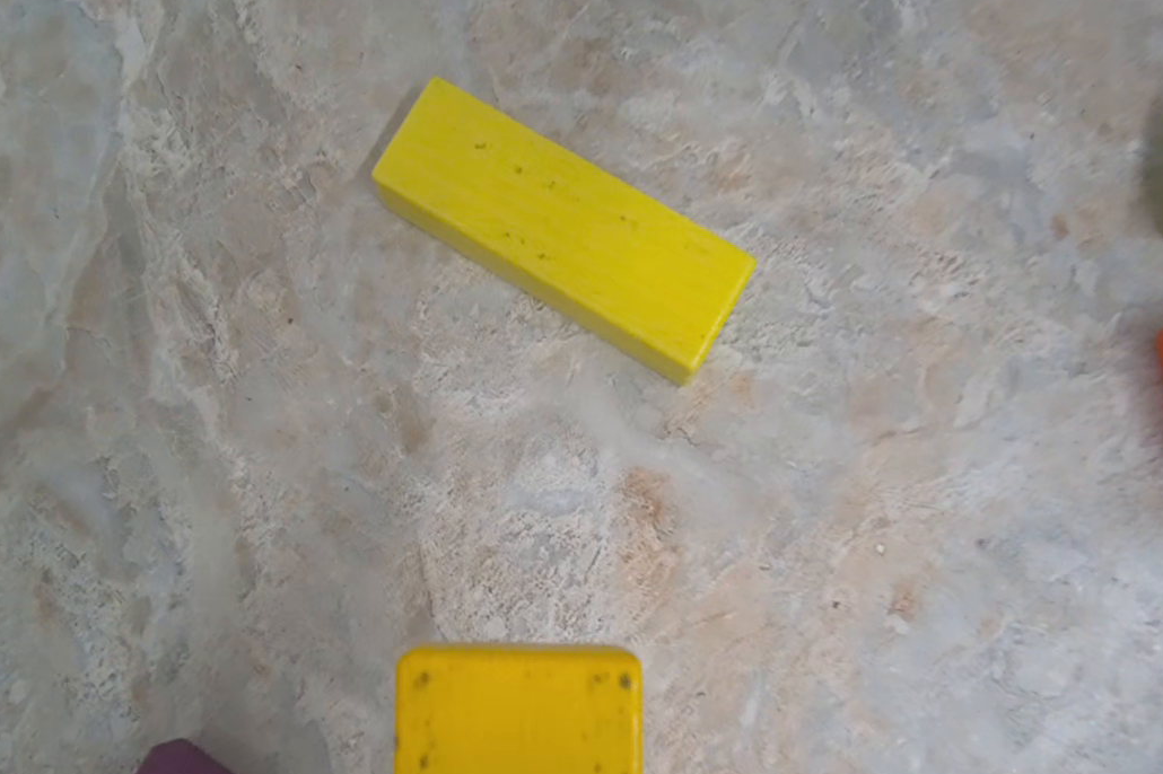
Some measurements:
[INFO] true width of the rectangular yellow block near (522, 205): 3.1 centimeters
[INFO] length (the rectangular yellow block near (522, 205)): 8.8 centimeters
